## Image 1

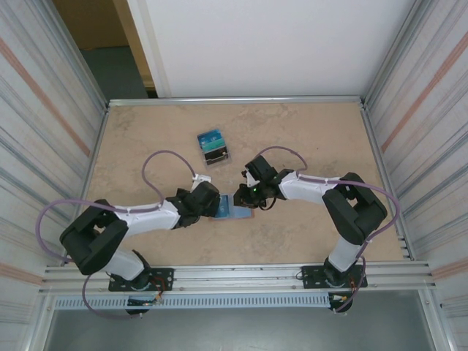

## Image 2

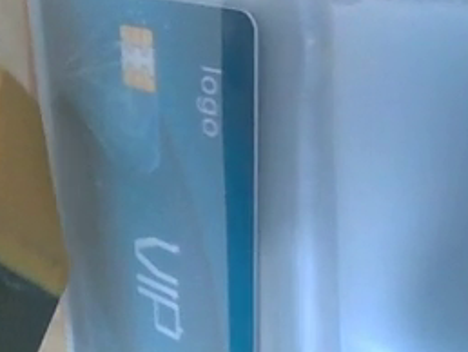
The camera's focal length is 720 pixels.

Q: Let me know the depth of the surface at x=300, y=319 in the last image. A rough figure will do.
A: Around 12 centimetres
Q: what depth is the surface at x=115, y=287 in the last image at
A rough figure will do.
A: Around 14 centimetres
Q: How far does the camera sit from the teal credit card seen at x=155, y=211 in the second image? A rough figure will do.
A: Around 13 centimetres
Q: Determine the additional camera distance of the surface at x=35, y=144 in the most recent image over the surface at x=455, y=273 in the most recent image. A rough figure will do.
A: Around 3 centimetres
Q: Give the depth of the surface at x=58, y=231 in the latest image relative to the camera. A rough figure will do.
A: Around 14 centimetres
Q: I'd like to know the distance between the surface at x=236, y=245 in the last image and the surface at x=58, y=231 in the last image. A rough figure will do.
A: Around 3 centimetres
